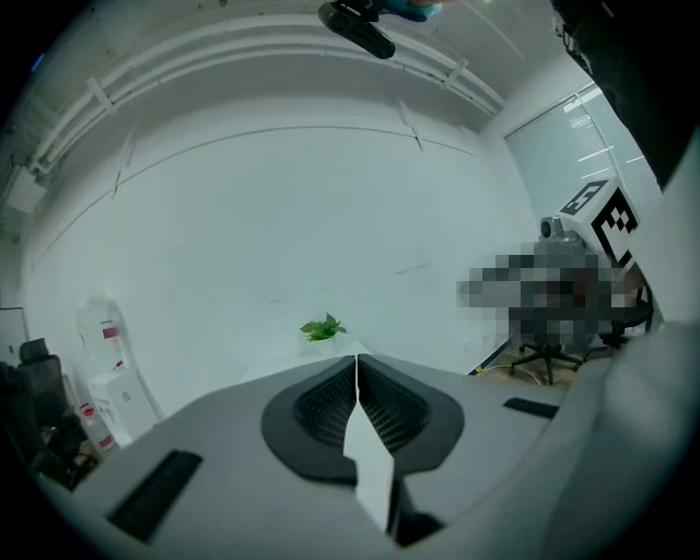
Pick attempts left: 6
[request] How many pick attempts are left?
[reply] 6 pick attempts
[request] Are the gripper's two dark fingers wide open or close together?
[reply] Close together
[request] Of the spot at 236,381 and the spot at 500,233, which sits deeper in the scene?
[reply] spot at 500,233
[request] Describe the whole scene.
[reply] A wide, round-edged view shows a gripper with dark textured fingers in front of a large white wall. A leafy green plant sits on a white surface near the middle, with a water dispenser and a dark chair on the left. On the right are an office chair, a glass panel and a white block with black square markers, and part of the picture there is pixelated.
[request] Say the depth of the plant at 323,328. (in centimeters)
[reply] 73.7
